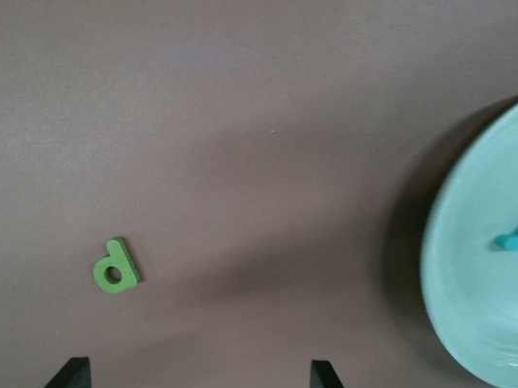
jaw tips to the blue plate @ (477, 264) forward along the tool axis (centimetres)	7.1
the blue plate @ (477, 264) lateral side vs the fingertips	right
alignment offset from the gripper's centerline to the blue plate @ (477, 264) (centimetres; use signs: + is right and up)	[16.9, 3.2]
